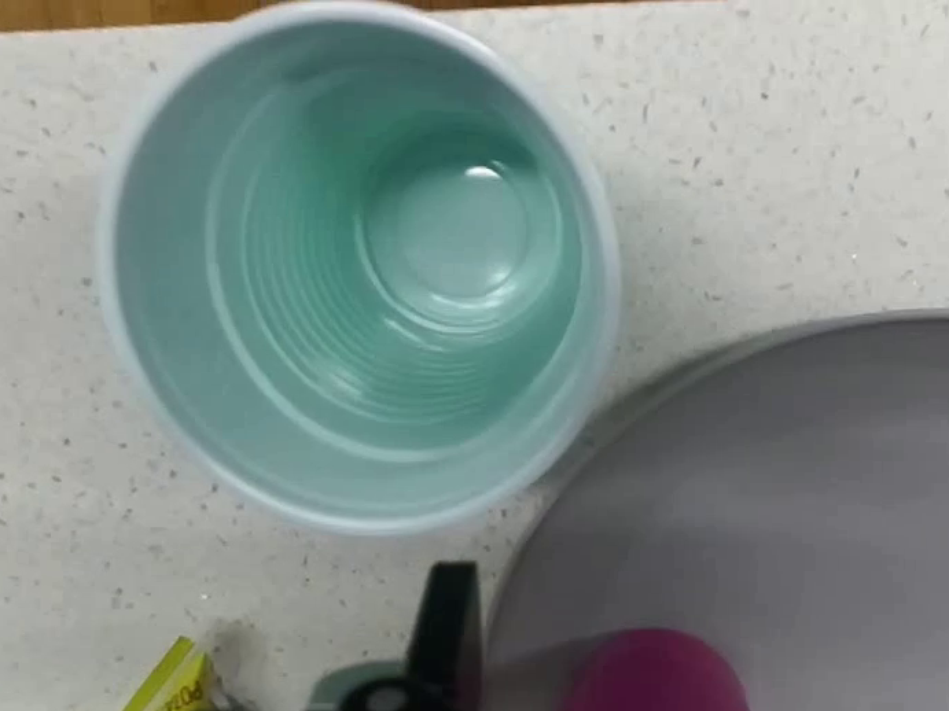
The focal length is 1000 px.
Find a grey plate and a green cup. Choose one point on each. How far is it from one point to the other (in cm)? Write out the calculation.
Grey plate: pixel (805, 519), depth ≈ 30.6 cm
Green cup: pixel (360, 249), depth ≈ 28.3 cm
Gap across the image ≈ 15.2 cm
Depth gap = 30.6 − 28.3 = 2.3 cm
Distance = √(gap across the image² + depth gap²) = √(15.2² + 2.3²) = 15.4 cm
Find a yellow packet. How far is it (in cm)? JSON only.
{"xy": [176, 691], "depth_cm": 30.1}
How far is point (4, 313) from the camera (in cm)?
30.4
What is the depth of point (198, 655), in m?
0.302
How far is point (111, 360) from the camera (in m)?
0.306
